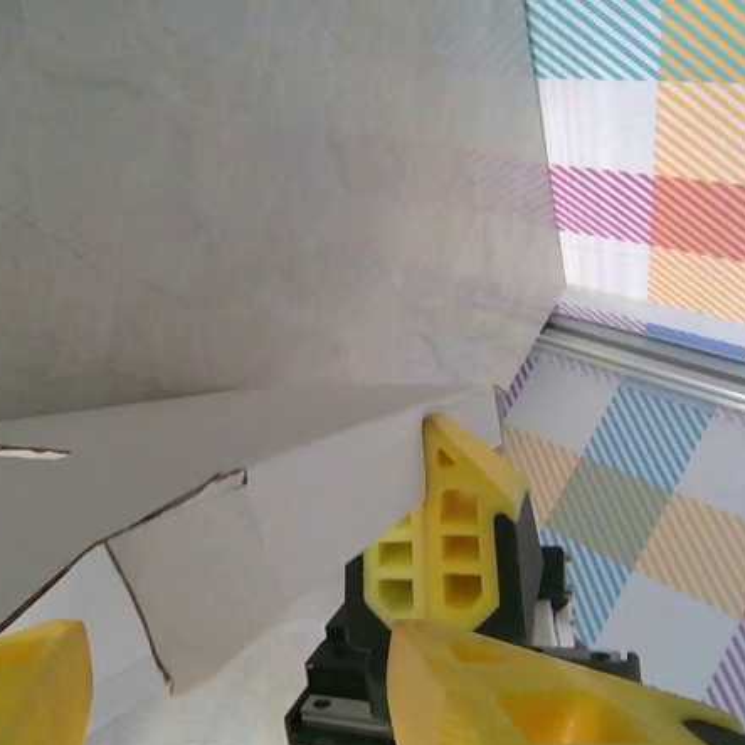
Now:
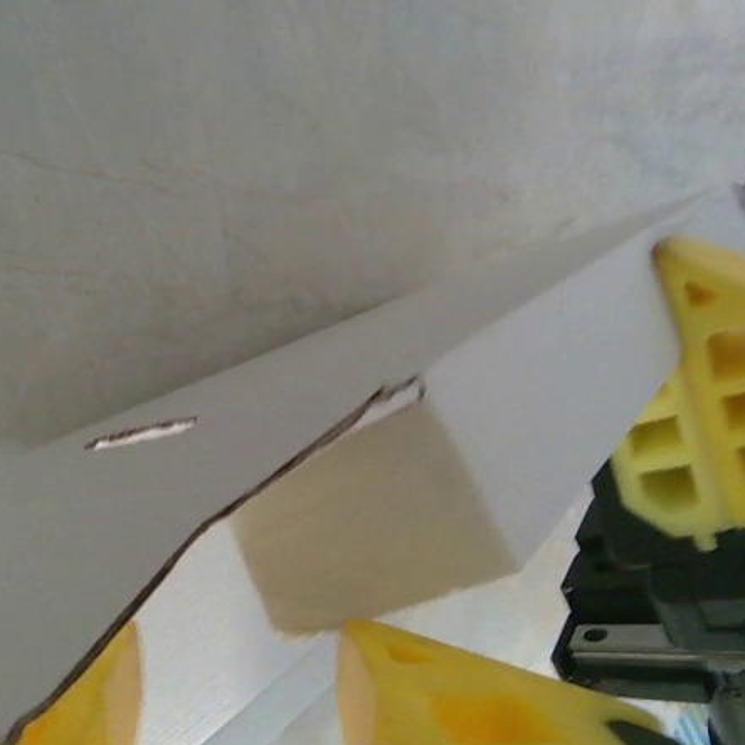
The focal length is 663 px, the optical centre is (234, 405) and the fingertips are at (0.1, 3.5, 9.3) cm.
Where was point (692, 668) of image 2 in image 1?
[382, 737]
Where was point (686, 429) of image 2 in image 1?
[416, 553]
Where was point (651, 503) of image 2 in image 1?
[383, 603]
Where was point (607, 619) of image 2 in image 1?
[333, 692]
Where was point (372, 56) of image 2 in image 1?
[270, 213]
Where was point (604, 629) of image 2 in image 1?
[328, 700]
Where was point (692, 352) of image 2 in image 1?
[431, 498]
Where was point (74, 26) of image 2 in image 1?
[55, 105]
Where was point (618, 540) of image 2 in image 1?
[354, 628]
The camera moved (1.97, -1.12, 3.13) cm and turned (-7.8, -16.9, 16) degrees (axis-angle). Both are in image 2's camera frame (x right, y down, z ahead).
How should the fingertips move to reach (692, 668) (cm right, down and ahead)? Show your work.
Match in image 1: (382, 737)
Lens distortion: small
Corrected for the turn = (382, 737) rotated by (7.8, 16.9, -16) degrees = (676, 583)
Parallax in y = 583 - 668 = -85 px
Pixels from centre = 583 - 405 = 178 px
Depth = (focal length × move down - pixels from centre × move ahead) / parallax = (663 × (-1.12) - 178 × 3.13) / (-85) = (-742.56 - 557.14) / (-85) = -1299.7 / (-85) = 15.3 cm
Right of the camera ≈ 10.7 cm
Down from the camera ≈ 6.2 cm
Offset = (right, down, depth) - fingertips = (10.7, 6.2, 15.3) - (0.1, 3.5, 9.3) = (10.6, 2.7, 6.0) cm
Between the fingers? no
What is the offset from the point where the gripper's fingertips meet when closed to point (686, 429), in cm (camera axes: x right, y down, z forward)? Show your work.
Match in image 1: (416, 553)
Lens distortion: small
Corrected for the turn = (416, 553) rotated by (7.8, 16.9, -16) degrees = (672, 383)
Parallax in y = 383 - 429 = -46 px
Pixels from centre = 383 - 405 = -22 px
Depth = (focal length × move down - pixels from centre × move ahead) / parallax = (663 × (-1.12) - (-22) × 3.13) / (-46) = (-742.56 - (-68.86)) / (-46) = -673.7 / (-46) = 14.6 cm
Right of the camera ≈ 10.1 cm
Down from the camera ≈ 0.5 cm
Offset = (right, down, depth) - fingertips = (10.1, 0.5, 14.6) - (0.1, 3.5, 9.3) = (10.0, -3.0, 5.3) cm
Between the fingers? no
